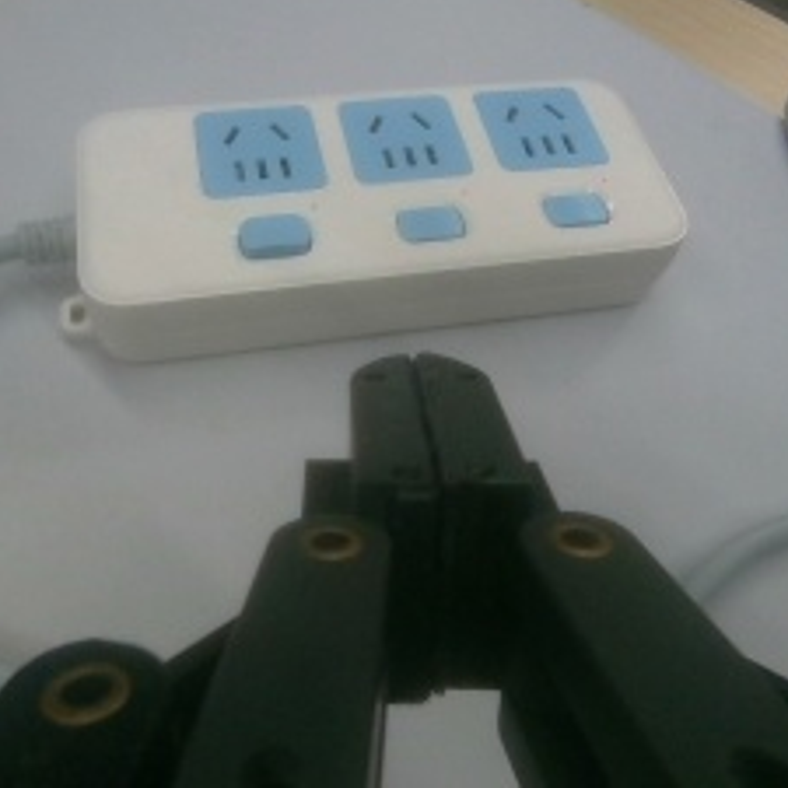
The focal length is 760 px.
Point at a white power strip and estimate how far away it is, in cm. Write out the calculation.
Position in the image: (327, 218)
Opposite edges: (79, 239), (673, 197)
Span in pixels = √((673 − 79)² + (239 − 197)²) = 595 px
Actual span ≈ 16.3 cm
Depth = focal length × actual span / span in pixels = 760 × 16.3 / 595 = 20.8 cm
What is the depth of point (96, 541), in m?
0.184
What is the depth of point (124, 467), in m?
0.194
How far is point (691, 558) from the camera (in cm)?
19.1
